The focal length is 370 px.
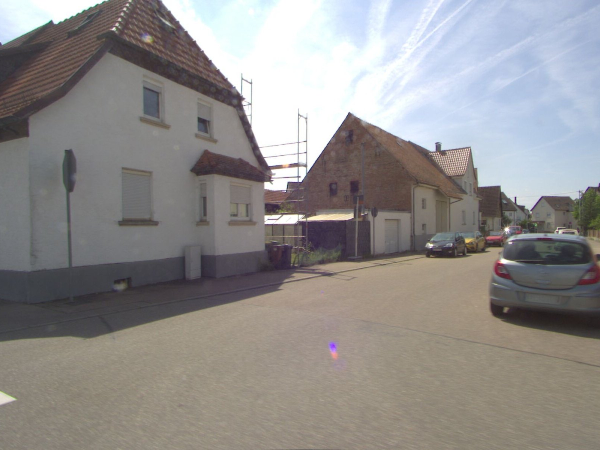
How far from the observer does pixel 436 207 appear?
30218mm

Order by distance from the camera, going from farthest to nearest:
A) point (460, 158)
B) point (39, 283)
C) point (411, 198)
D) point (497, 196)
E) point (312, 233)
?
point (497, 196) > point (460, 158) > point (411, 198) > point (312, 233) > point (39, 283)

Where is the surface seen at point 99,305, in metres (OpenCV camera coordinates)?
(-4.24, 1.64, 7.80)

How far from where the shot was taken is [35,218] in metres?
8.04

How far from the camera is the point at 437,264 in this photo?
17.0m

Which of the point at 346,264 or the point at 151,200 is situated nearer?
the point at 151,200

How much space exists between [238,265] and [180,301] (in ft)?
14.6

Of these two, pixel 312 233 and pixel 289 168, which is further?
pixel 312 233

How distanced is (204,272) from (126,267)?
2700 mm

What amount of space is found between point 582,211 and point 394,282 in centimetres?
6637

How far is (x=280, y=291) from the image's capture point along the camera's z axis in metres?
9.66

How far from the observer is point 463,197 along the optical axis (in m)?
37.3

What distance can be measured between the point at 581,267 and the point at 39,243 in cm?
1040

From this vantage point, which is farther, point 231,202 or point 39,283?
point 231,202

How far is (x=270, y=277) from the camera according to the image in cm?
1223

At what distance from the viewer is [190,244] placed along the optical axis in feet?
38.2

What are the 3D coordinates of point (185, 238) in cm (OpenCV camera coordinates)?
(-366, 42, 1179)

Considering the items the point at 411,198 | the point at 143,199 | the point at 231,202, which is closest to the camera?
the point at 143,199

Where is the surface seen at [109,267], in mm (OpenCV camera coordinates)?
(-4868, 1034, 9446)

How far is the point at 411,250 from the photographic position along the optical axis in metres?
25.9

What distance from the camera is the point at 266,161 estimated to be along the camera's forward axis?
15.5 meters

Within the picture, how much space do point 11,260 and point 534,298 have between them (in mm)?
10657

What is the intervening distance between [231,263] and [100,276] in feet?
13.6
